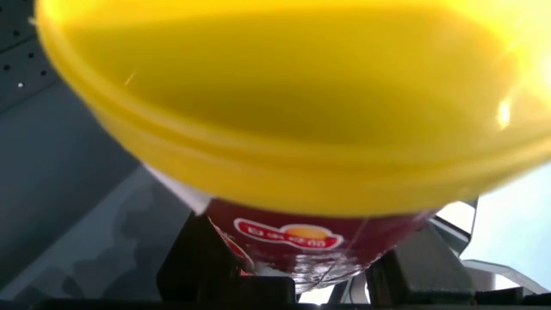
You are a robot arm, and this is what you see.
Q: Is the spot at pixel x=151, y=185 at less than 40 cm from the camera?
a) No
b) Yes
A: b
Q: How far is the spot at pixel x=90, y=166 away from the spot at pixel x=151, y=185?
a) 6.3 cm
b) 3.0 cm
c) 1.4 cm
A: a
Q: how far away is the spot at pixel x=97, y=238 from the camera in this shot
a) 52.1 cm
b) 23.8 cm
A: b
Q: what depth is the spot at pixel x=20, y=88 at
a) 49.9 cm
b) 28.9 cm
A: b
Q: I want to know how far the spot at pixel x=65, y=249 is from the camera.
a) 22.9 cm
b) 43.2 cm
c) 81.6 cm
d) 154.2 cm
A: a
